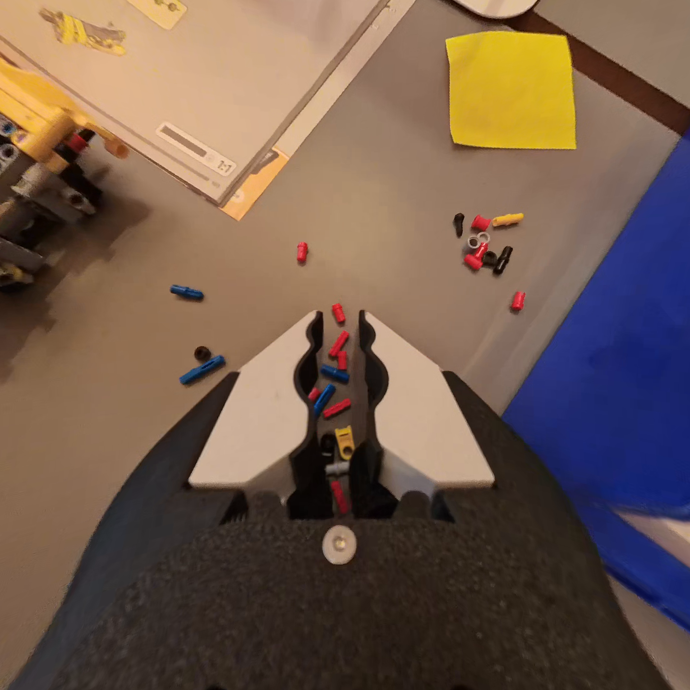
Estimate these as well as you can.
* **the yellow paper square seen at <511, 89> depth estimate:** 18 centimetres
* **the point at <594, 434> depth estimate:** 9 centimetres
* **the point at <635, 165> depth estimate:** 18 centimetres
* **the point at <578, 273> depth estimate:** 17 centimetres
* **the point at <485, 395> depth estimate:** 16 centimetres
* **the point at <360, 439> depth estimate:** 15 centimetres
